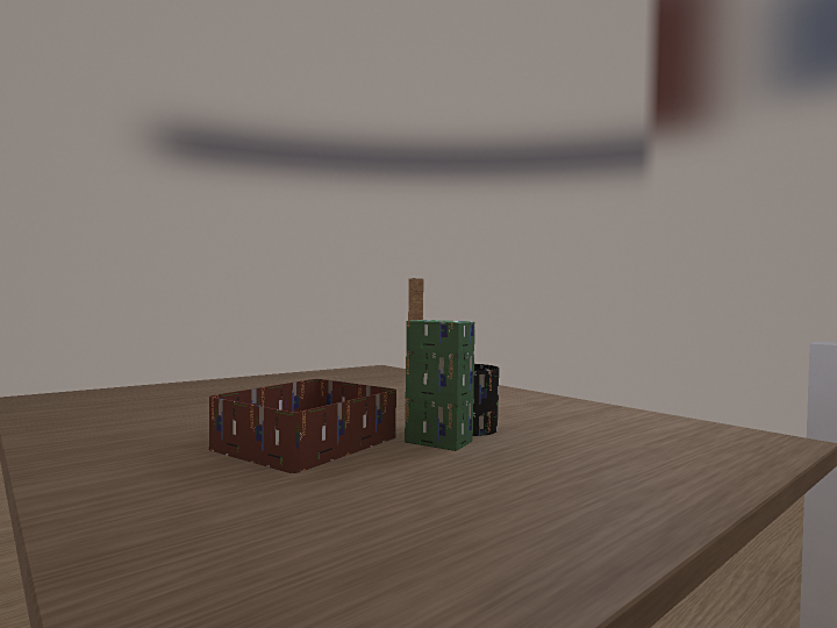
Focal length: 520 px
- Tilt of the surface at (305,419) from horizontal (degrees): 90 deg
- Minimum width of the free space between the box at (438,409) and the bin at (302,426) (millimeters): 24 millimetres
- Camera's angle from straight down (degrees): 89 deg
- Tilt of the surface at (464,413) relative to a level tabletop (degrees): 90 deg
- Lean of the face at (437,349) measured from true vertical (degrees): 0 deg
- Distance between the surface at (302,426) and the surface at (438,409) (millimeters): 194 millimetres
